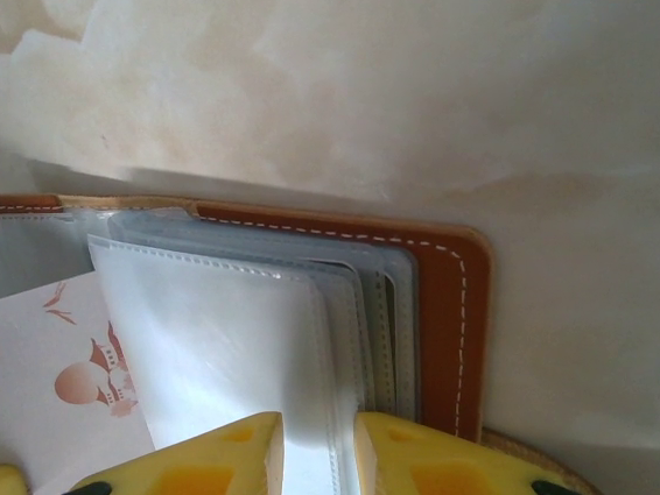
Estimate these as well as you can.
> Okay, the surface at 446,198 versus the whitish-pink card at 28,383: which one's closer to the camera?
The surface at 446,198 is nearer.
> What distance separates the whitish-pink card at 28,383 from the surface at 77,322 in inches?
Best guess: 0.8 in.
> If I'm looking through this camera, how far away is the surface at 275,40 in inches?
About 2.9 in from the camera.
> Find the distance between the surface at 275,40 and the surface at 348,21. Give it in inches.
I get 0.5 in.
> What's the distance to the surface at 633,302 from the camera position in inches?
Roughly 2.6 in.
